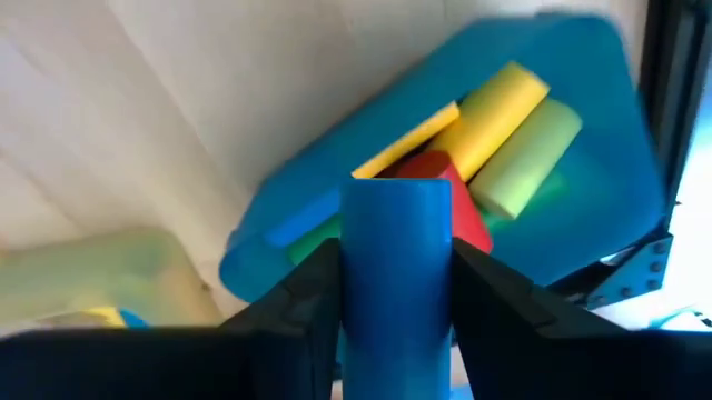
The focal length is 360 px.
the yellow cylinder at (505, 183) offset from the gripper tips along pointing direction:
76 millimetres
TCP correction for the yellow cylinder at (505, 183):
65 millimetres right / 0 millimetres up
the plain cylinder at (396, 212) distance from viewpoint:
84 millimetres
